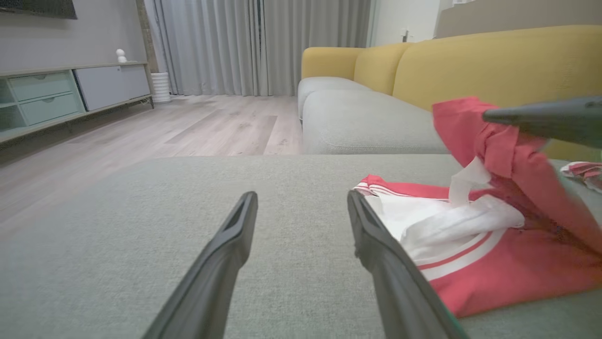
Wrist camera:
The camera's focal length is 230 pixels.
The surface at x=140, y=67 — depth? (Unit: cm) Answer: 235
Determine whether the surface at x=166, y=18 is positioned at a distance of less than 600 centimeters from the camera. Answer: yes
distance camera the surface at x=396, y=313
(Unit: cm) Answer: 6
